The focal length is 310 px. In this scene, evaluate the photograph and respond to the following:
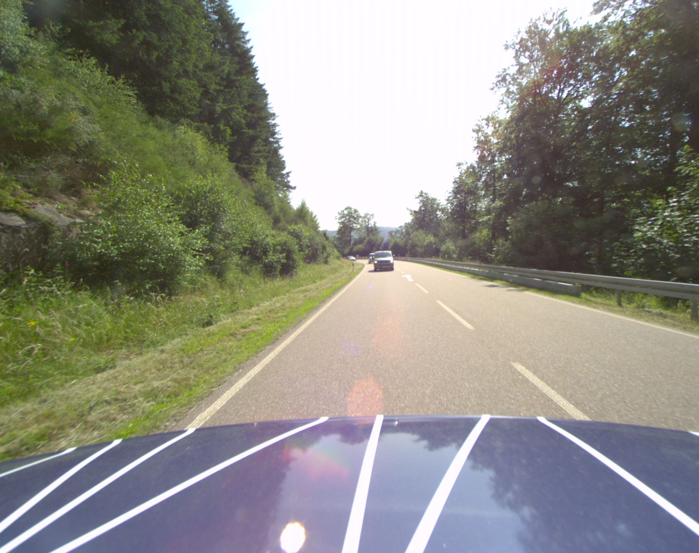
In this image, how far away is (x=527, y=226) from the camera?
1591 centimetres

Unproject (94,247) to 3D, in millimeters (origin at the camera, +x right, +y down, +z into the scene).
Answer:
(-6287, -748, 8544)

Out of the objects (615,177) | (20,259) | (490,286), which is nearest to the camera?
(20,259)

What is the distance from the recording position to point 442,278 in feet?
62.6

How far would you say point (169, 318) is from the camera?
8529mm

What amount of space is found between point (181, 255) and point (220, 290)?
2851mm

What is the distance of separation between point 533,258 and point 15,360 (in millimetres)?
18067

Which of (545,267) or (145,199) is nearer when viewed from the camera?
(145,199)

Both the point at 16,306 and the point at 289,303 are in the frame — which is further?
the point at 289,303

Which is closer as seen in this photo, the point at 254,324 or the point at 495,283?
the point at 254,324

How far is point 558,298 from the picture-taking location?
10.00 meters

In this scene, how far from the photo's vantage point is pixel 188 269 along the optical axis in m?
9.52

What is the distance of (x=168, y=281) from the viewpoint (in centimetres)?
926

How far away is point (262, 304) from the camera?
37.9 feet

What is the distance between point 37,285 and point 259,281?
7.79m

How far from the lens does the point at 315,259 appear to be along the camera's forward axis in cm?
3044

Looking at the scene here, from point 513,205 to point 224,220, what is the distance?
2835cm

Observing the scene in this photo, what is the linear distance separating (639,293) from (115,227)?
13.5m

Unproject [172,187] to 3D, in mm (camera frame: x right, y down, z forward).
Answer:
(-6716, -3459, 12693)

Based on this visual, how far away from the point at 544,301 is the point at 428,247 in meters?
45.4

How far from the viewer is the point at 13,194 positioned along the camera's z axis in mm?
7871

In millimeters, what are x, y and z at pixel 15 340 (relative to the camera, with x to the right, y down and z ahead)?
(-5348, 1017, 5764)

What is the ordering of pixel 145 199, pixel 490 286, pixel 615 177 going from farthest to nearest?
pixel 615 177 → pixel 490 286 → pixel 145 199
